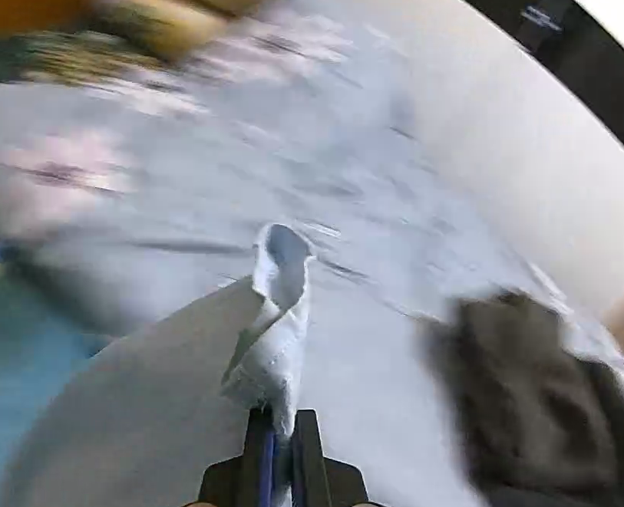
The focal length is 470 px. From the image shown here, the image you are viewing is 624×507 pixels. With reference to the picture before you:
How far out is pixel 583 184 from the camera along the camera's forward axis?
1.499m

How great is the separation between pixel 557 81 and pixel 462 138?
41.1 centimetres

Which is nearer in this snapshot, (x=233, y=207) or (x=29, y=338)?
(x=29, y=338)

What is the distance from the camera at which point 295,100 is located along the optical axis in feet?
2.418

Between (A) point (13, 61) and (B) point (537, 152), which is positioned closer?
(A) point (13, 61)

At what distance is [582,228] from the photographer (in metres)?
1.553

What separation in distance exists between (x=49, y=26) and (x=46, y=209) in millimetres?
617

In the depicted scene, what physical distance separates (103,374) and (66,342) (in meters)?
0.246

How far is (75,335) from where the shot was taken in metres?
0.354

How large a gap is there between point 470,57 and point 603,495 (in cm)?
140.9

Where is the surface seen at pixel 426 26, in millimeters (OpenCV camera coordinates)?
(396, -772, 1449)

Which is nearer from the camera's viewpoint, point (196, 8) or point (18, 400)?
point (18, 400)

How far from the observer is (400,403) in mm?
466

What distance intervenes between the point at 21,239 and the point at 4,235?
0.083 feet

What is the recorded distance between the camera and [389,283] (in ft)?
2.158

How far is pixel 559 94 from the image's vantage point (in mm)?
1416

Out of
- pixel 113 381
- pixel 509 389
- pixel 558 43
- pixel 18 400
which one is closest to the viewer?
pixel 113 381

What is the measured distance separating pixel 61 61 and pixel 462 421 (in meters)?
0.808

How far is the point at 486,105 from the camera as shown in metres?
1.496

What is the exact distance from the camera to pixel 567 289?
164.3cm

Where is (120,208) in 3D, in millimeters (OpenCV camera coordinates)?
(-167, -42, 390)

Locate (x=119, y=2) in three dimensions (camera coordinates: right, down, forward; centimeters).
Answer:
(-40.0, -55.3, 86.2)

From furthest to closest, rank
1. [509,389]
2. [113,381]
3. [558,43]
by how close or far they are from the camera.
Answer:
[558,43]
[509,389]
[113,381]
